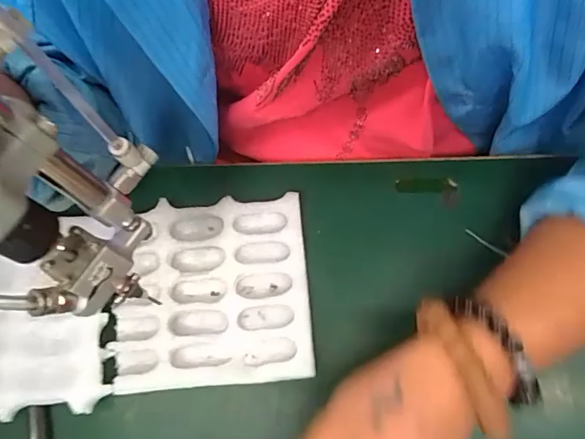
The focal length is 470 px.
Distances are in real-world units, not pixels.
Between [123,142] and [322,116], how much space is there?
0.207 meters

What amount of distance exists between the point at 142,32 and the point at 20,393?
0.231 m

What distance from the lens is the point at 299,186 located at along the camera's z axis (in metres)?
0.375

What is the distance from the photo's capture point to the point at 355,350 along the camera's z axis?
1.077 ft

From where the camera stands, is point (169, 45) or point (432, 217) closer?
point (169, 45)

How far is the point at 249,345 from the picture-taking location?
32.3 cm

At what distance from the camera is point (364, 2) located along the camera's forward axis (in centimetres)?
24.7

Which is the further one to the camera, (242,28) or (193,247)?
(193,247)

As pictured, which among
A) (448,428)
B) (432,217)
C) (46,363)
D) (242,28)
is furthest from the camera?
(432,217)

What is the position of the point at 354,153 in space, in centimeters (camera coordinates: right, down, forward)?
(5.2, -5.5, 39.0)

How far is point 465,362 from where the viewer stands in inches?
8.53

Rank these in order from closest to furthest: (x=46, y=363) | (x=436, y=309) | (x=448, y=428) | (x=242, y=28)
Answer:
1. (x=448, y=428)
2. (x=436, y=309)
3. (x=242, y=28)
4. (x=46, y=363)

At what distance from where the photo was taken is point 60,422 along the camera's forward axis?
12.44 inches

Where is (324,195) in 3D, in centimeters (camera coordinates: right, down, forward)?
(2.5, -1.9, 36.8)

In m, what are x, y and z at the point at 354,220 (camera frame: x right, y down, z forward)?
(0.048, 0.001, 0.361)

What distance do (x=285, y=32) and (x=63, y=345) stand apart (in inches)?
9.60

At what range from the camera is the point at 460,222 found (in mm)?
351

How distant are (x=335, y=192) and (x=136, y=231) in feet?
0.601

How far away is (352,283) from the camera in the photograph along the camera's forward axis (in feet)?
1.136

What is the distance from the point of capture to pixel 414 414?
0.209 m

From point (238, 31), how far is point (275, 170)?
12.5cm

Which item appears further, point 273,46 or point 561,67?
point 273,46
